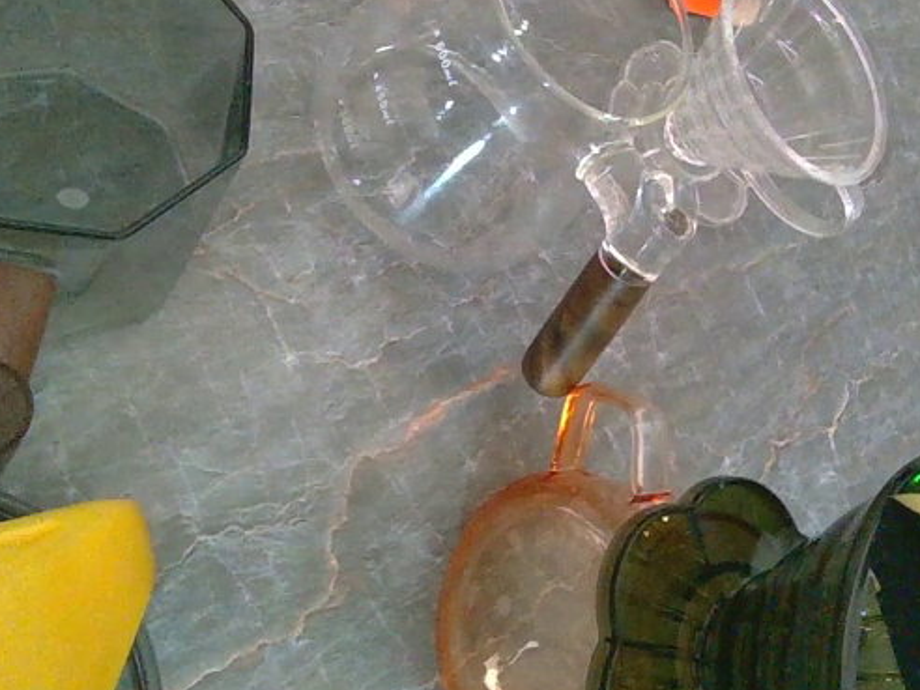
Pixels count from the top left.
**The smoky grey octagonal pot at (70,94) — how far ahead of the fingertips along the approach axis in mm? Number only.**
78

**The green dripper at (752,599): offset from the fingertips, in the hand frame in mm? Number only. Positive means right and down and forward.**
[56, 70, 49]

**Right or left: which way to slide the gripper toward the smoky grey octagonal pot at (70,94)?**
left

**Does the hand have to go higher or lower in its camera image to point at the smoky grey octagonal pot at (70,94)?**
up

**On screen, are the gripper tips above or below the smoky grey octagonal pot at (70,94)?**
below

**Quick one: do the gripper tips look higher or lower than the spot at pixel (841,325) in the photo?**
lower

